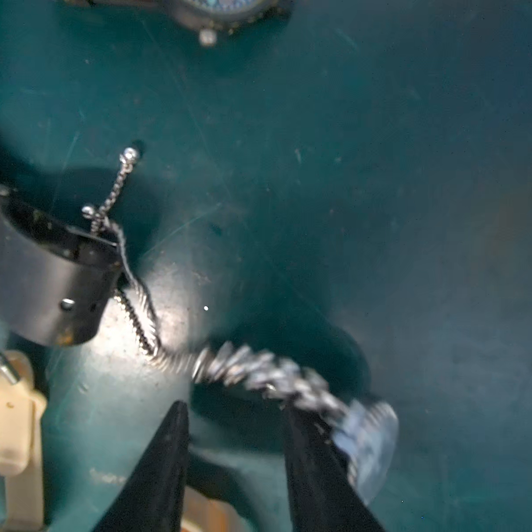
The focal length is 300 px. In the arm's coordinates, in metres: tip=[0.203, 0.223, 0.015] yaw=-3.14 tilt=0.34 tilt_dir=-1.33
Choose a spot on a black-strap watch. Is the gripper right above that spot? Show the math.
Black-strap watch: pixel (25, 277)
Going straight down, the gripper lands at: (232, 407)
Gap right in the picture ≈ -0.048 m
Gap up in the picture ≈ 0.048 m
Picture right, in the arm's axes = (cos(yaw), sin(yaw)) = (cos(-3.14), sin(-3.14)) = (-1.000, -0.002)
Picture up, in the arm's axes = (-sin(yaw), cos(yaw)) = (0.002, -1.000)
Move = gap right × picture right + gap up × picture up = -0.048 × (-1.000, -0.002) + 0.048 × (0.002, -1.000) = (0.048, -0.048) m
Goal = tip + move = (0.203, 0.223) + (0.048, -0.048) = (0.251, 0.175) m
Distance to move = √(0.048² + (-0.048)²) = 0.068 m
Lined up (within 0.02 m)? 0.068 ≥ 0.02, so no
